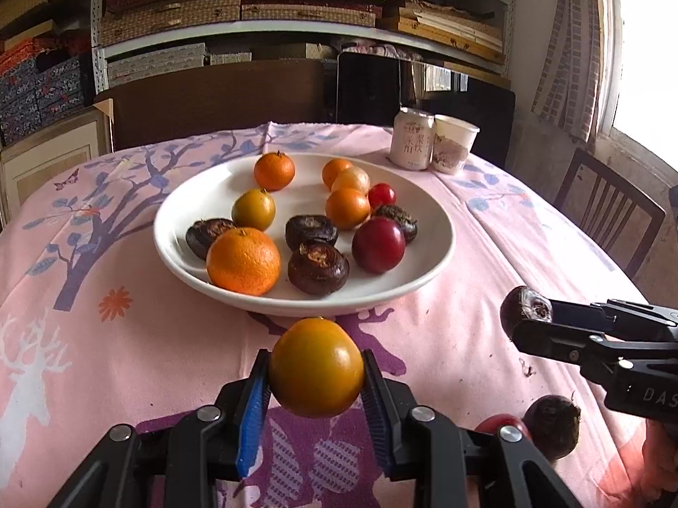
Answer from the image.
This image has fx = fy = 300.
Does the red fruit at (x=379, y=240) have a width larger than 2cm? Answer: yep
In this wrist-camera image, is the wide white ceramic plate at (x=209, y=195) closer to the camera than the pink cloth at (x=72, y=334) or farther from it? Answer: farther
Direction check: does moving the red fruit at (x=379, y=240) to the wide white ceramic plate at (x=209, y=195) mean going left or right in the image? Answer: left
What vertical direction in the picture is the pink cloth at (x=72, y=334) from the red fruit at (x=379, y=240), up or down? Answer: down
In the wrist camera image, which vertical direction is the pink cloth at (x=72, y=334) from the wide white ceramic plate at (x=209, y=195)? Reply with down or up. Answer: down
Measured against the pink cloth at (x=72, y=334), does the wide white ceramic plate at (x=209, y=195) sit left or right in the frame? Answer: right
